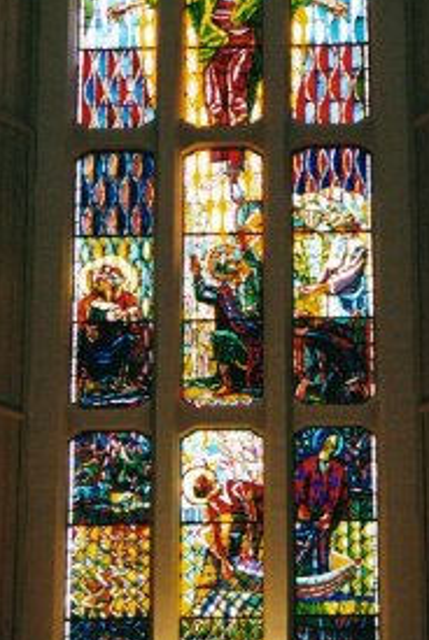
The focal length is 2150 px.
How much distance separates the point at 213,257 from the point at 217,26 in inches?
69.1

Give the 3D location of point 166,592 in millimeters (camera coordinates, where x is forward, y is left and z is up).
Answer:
(14491, 318, -1825)

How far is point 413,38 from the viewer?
600 inches

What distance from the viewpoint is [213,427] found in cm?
1483

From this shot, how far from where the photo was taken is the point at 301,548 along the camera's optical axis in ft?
47.8

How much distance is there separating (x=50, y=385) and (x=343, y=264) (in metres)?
2.21

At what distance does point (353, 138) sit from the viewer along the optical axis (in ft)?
49.9

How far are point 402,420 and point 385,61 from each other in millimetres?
2637

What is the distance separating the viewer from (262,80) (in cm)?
1547

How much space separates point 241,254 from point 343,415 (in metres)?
1.39

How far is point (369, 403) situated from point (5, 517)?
258 centimetres

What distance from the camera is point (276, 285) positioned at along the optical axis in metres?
15.0

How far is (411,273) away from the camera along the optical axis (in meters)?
14.8

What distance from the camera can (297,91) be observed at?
15469 mm

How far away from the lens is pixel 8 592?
1429cm

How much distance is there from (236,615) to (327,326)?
82.3 inches

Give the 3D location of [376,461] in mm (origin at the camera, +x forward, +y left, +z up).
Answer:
(14643, -1103, -968)

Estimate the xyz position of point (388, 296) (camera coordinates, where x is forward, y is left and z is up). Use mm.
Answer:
(14838, -1200, 161)
